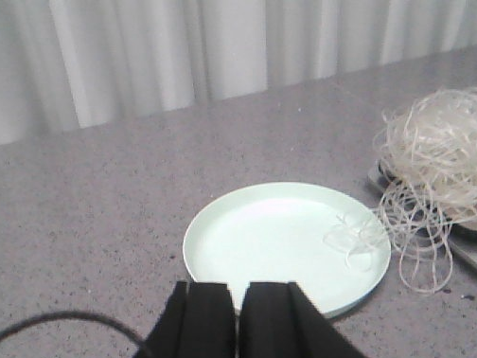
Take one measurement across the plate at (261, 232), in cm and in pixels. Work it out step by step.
True span ≈ 18.3 cm
Opposite edges: (184, 241), (390, 254)
Span in the image = √((390 - 184)² + (254 - 241)²) = 206 px
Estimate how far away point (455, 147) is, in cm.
40.1
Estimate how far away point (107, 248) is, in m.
0.46
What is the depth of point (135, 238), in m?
0.47
